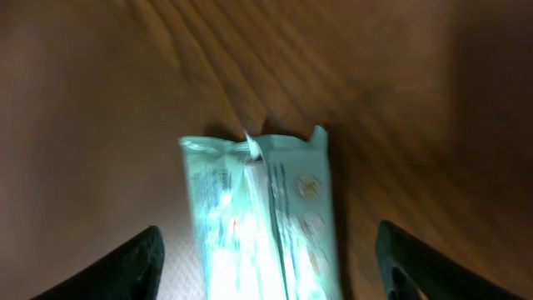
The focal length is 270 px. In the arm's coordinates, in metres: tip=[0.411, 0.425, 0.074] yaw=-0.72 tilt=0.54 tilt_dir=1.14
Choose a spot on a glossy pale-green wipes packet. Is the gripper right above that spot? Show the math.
Glossy pale-green wipes packet: pixel (260, 187)
Spot straight below the gripper: (280, 222)
Error right in the picture ≈ -0.011 m
Error up in the picture ≈ 0.018 m
Picture right, in the arm's axes = (cos(yaw), sin(yaw)) = (cos(-0.72), sin(-0.72)) = (0.752, -0.659)
Picture up, in the arm's axes = (-sin(yaw), cos(yaw)) = (0.659, 0.752)
Move = error right * picture right + error up * picture up = -0.011 * (0.752, -0.659) + 0.018 * (0.659, 0.752) = (0.004, 0.021) m
Target = tip + move = (0.411, 0.425) + (0.004, 0.021) = (0.415, 0.446) m
Length of the move = sqrt(0.004^2 + 0.021^2) = 0.021 m
Lined up (within 0.02 m)? 0.021 >= 0.02, so no
